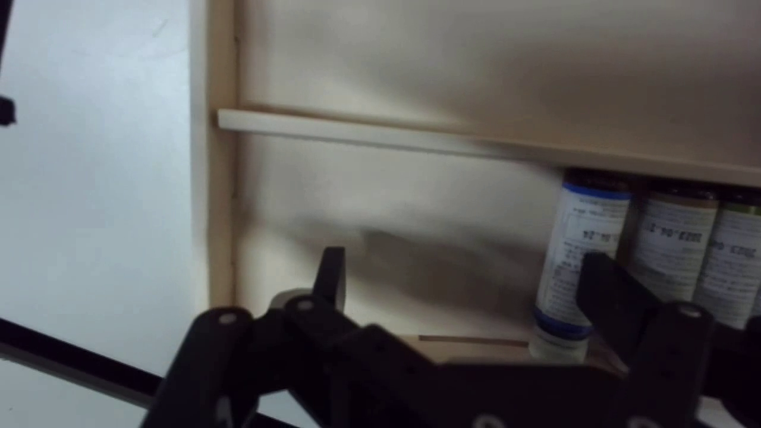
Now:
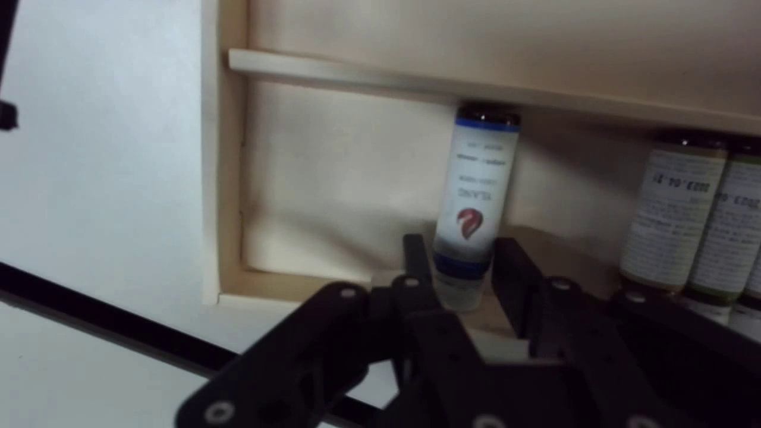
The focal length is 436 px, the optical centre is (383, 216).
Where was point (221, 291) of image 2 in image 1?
hidden
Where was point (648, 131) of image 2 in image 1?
[640, 178]
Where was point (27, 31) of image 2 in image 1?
[19, 88]
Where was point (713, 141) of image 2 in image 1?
[703, 192]
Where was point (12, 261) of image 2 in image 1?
[3, 312]
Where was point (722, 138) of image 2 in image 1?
[712, 189]
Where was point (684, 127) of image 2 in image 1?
[673, 178]
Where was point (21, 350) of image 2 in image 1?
[11, 400]
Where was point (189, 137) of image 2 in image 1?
[181, 188]
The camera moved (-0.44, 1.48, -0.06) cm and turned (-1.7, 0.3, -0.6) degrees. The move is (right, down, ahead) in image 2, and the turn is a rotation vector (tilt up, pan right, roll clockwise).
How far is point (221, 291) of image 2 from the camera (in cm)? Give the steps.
In image 1: hidden, so can't triangulate
Estimated depth: about 16.8 cm
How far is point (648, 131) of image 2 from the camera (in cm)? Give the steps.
In image 1: (640, 178)
Lens distortion: small
Without the rotation = (640, 178) rotated by (1.7, -0.3, 0.6) degrees = (638, 168)
Shift in y = 168 - 131 = 37 px
Pixels from centre = 168 - 216 = -48 px
Depth = (focal length * move down - pixels from centre * move ahead) / shift = (436 * 1.48 - (-48) * (-0.06)) / 37 = (645.28 - 2.88) / 37 = 642.4 / 37 = 17.4 cm
